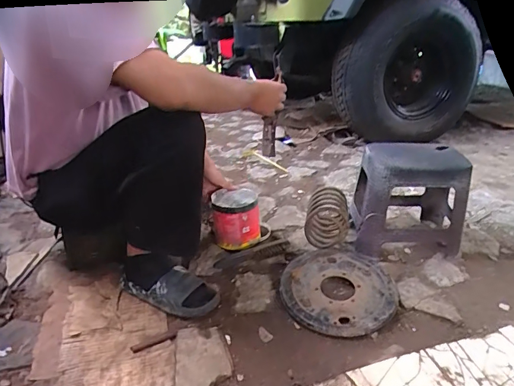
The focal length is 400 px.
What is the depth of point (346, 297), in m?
1.056
